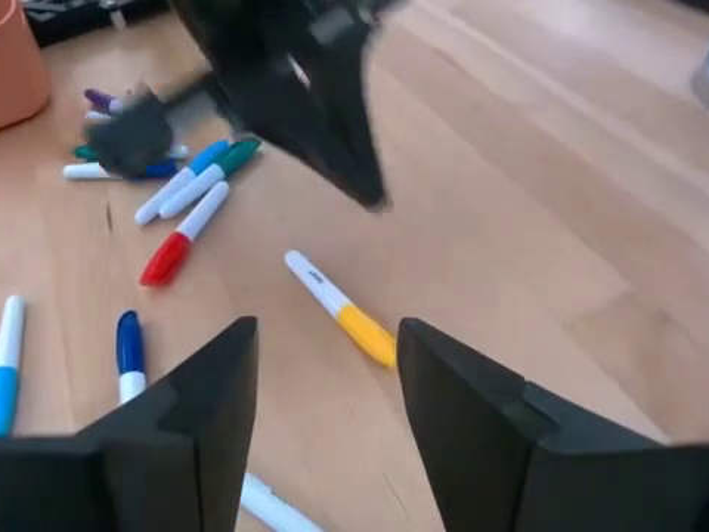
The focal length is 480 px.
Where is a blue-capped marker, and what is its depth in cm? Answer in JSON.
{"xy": [217, 148], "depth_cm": 33.9}
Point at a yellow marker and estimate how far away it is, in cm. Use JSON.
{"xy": [371, 337], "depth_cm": 23.4}
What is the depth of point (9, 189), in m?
0.357
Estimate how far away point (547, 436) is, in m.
0.060
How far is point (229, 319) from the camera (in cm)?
26.3
